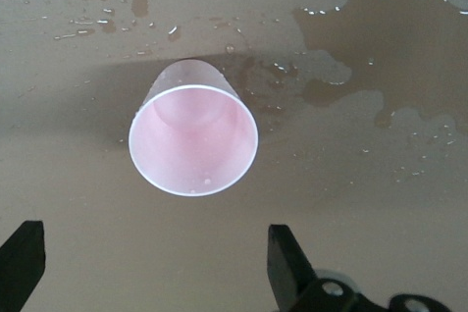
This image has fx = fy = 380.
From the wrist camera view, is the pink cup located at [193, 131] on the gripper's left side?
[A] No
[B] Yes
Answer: A
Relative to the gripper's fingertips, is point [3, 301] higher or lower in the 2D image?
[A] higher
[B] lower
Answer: B
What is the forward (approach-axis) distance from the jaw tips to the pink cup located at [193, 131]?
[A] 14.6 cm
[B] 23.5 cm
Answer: A
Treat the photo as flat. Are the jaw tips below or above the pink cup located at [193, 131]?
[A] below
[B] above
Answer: A
